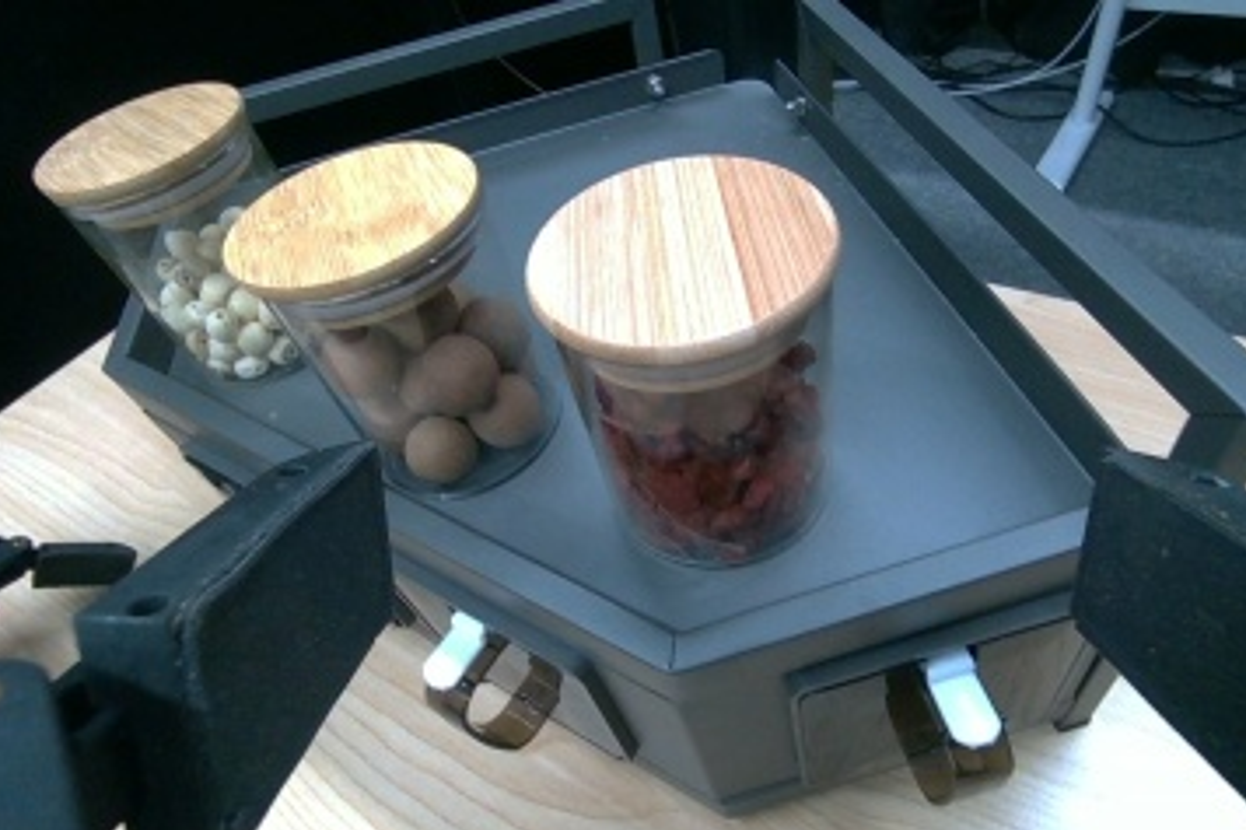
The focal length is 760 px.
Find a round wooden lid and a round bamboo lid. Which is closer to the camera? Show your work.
Round wooden lid: pixel (358, 218), depth ≈ 18.7 cm
Round bamboo lid: pixel (148, 141), depth ≈ 23.6 cm
Comparison: 18.7 < 23.6
Answer: round wooden lid
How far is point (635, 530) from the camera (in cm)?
20.6
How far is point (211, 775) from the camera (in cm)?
6.1
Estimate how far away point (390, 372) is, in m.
0.199
